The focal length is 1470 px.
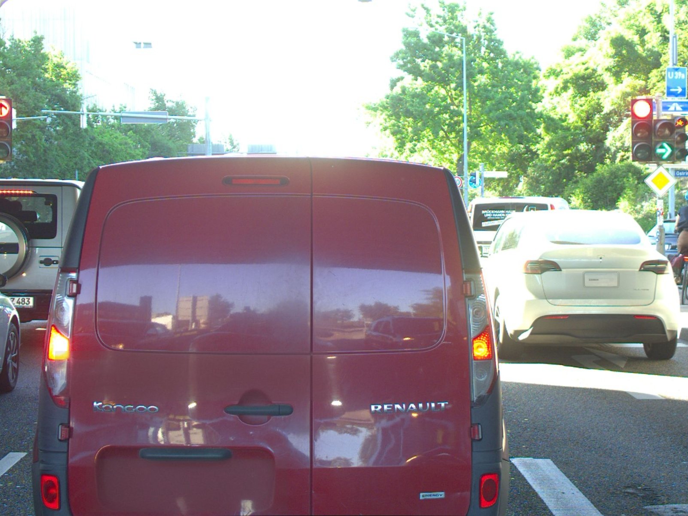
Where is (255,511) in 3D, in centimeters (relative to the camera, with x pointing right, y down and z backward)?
(-30, 86, -503)

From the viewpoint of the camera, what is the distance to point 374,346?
5.11 meters

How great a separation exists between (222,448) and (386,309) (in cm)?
74

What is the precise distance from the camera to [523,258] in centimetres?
1626

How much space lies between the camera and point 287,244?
16.8 ft

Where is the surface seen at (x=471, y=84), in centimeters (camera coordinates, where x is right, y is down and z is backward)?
(610, -827, -7062)

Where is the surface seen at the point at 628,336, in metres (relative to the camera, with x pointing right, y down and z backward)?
(2.87, 0.79, -14.89)

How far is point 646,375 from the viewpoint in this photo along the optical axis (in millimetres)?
14593

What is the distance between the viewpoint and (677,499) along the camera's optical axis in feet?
27.1

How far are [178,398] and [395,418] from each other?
0.75m

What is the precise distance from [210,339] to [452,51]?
6896cm

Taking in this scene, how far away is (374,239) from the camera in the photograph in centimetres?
516

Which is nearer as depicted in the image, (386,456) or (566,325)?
(386,456)

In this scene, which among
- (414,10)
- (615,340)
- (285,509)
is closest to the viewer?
(285,509)

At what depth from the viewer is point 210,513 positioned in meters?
5.07

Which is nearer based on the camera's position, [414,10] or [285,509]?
[285,509]

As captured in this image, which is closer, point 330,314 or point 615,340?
point 330,314

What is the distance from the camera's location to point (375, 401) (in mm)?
5084

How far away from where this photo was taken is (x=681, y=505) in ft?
26.8

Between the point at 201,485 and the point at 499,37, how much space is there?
232 ft

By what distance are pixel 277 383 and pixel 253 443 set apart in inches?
8.6

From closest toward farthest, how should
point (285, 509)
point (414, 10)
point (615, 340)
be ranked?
point (285, 509), point (615, 340), point (414, 10)

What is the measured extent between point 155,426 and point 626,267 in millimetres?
10449
